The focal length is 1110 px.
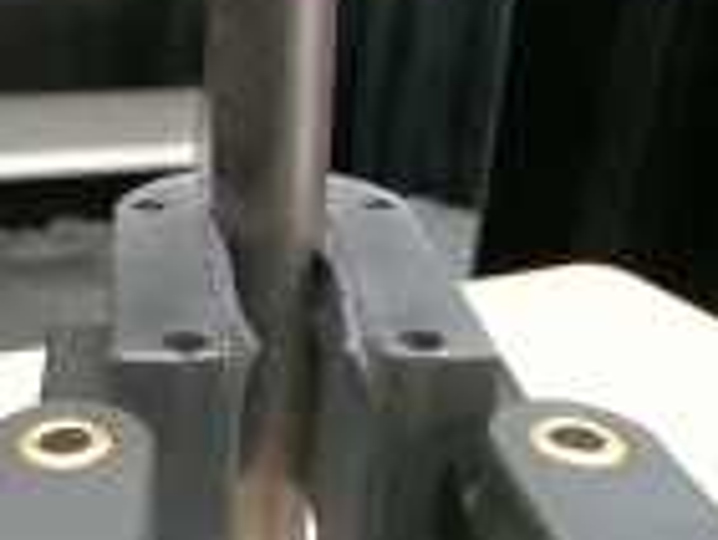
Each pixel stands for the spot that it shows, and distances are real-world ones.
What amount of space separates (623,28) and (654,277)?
13.92 inches

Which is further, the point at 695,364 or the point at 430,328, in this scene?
the point at 695,364

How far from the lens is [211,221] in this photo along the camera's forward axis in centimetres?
9.7

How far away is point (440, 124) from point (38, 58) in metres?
1.006

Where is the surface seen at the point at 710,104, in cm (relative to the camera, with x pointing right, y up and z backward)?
(46.4, 22.8, -160.7)

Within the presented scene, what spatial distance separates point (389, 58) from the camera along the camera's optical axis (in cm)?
247.3

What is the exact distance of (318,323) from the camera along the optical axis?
3.82 inches

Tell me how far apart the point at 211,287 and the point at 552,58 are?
1.526 meters

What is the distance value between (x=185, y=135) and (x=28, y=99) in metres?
0.297

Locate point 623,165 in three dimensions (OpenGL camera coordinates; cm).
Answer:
(34.6, 14.4, -158.4)

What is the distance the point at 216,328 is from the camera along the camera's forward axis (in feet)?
0.266

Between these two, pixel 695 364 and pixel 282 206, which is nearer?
pixel 282 206

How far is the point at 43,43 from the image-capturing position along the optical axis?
1.983 m

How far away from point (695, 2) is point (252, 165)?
1.536 m

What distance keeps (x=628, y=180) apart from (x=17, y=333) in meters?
0.984

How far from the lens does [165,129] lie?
1986mm

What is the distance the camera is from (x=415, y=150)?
2.619 metres

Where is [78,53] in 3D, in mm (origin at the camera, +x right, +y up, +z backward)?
(-530, 410, -2025)

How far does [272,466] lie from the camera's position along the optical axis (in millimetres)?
98

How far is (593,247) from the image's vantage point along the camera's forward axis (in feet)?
5.368
